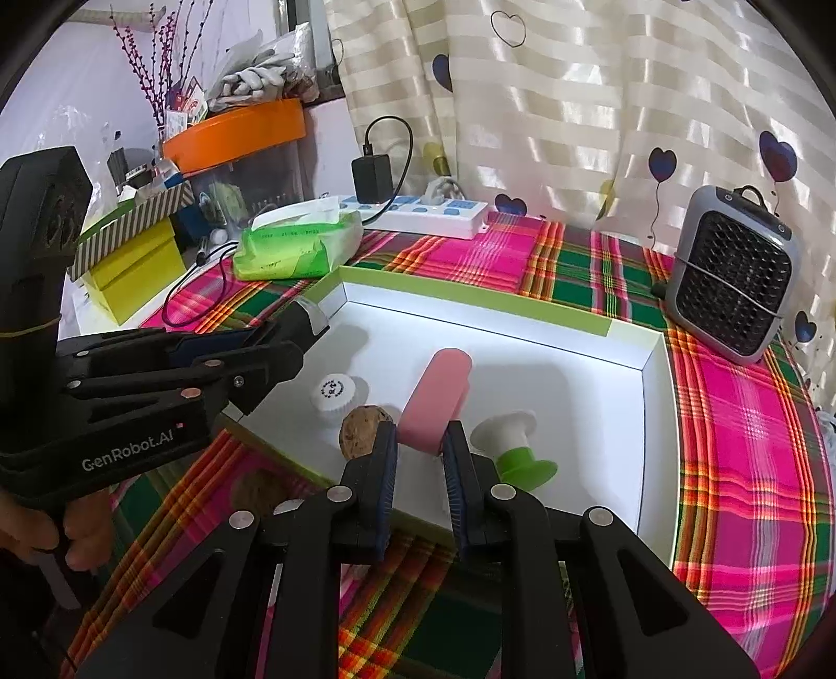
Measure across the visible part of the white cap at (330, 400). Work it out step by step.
Physical span ~ 2.6 cm
Edges: (319, 413), (352, 379)
Span in the image = sqrt((352 - 319)**2 + (413 - 379)**2) = 47 px
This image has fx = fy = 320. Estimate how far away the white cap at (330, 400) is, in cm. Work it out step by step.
Distance from the camera = focal length * physical span / span in the image = 320 * 2.6 / 47 = 17.7 cm
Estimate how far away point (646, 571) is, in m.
0.043
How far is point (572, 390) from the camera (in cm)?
18.0
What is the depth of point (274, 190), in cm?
47.5
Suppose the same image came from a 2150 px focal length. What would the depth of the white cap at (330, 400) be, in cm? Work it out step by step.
Distance from the camera = focal length * physical span / span in the image = 2150 * 2.6 / 47 = 118.9 cm
